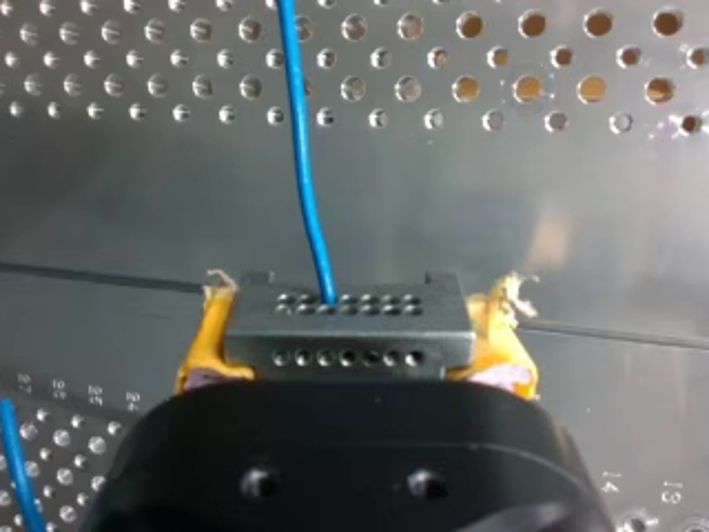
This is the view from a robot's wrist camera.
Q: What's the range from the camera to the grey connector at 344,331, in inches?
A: 4.3 in
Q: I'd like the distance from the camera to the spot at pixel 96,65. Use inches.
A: 10.8 in
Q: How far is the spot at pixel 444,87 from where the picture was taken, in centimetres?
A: 23.1 cm
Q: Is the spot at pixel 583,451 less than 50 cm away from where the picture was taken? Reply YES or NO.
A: YES
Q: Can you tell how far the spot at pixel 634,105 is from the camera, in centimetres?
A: 21.3 cm
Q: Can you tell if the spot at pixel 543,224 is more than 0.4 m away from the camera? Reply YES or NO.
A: NO
